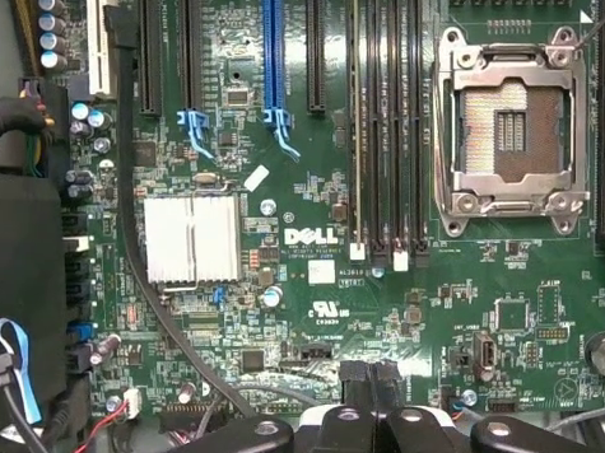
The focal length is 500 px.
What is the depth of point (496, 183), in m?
0.246
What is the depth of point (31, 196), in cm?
20.8
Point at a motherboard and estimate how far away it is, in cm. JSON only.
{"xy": [389, 171], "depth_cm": 25.0}
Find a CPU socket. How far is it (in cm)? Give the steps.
Position in the image: (508, 101)
Edges: (509, 45), (511, 217)
Apparent size = √((511 − 509)² + (217 − 45)²) = 172 px
Actual size ≈ 8.4 cm
Distance = focal length × actual size / apparent size = 500 × 8.4 / 172 = 24.4 cm
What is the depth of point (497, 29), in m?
0.248
